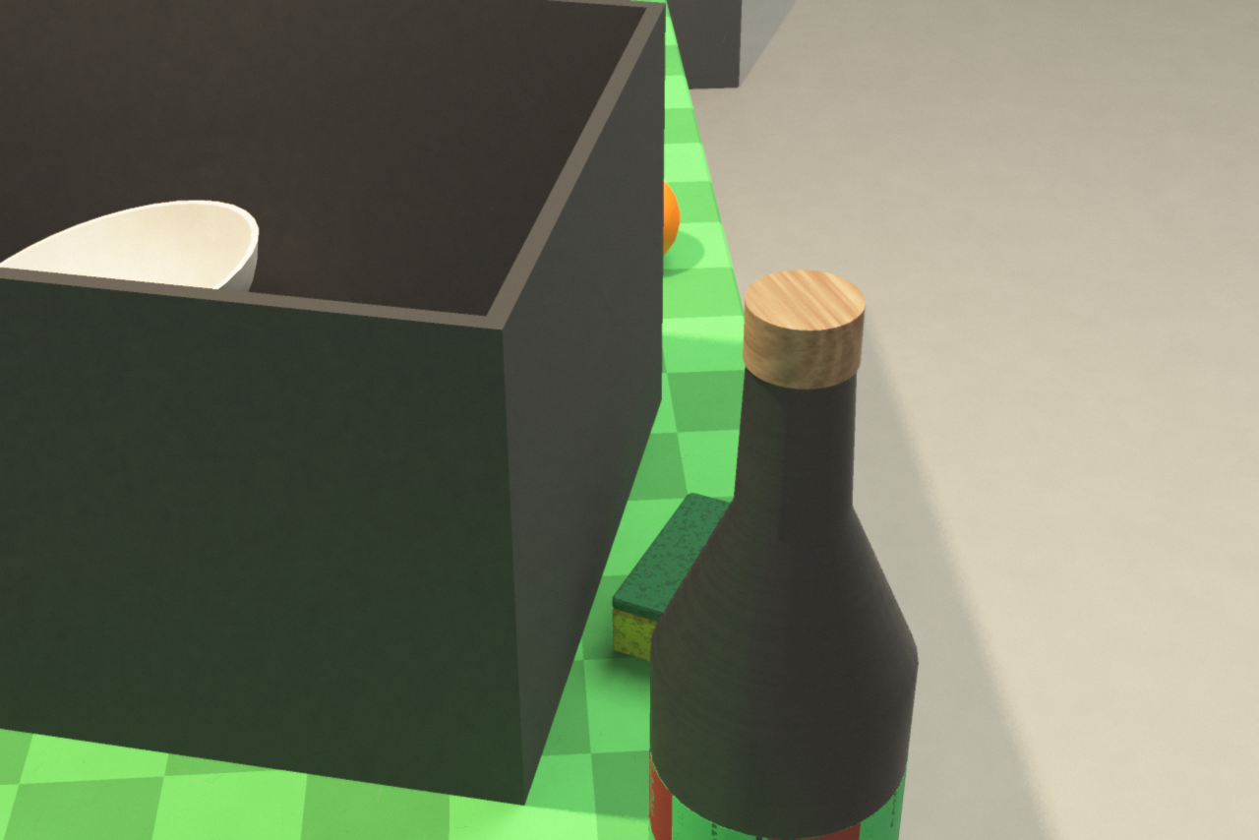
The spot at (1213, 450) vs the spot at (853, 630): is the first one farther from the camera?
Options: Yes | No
Yes
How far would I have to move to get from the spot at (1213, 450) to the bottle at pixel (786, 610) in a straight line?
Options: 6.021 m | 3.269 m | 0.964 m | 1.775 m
1.775 m
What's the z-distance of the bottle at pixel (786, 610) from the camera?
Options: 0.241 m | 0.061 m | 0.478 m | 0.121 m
0.478 m
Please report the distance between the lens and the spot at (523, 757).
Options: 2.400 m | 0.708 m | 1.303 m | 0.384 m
0.708 m
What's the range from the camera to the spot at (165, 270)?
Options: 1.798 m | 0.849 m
0.849 m
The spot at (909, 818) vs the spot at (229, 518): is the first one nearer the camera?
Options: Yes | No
No
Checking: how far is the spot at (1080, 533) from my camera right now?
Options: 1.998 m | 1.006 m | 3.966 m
1.998 m
